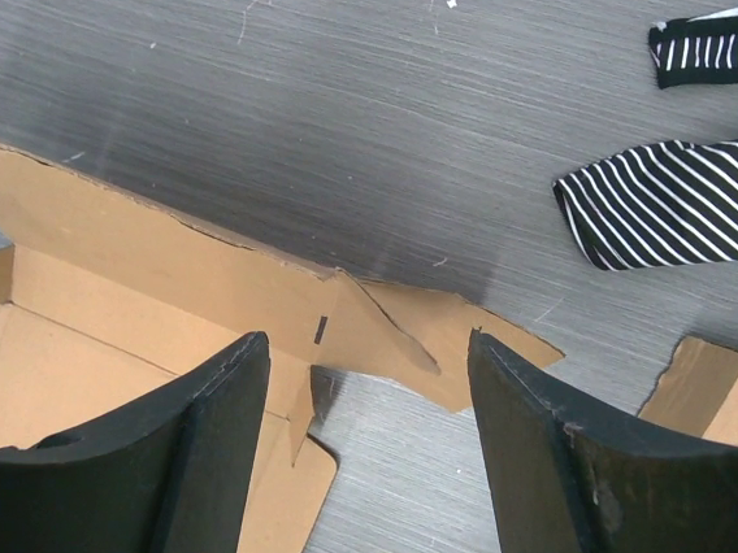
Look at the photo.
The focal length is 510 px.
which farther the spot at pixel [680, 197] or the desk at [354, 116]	the desk at [354, 116]
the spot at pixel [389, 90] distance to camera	0.419 metres
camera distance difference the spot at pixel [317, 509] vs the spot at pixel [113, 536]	0.363 metres
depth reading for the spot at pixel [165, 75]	0.446 metres
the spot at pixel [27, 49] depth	0.466 metres
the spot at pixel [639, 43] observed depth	0.390 metres
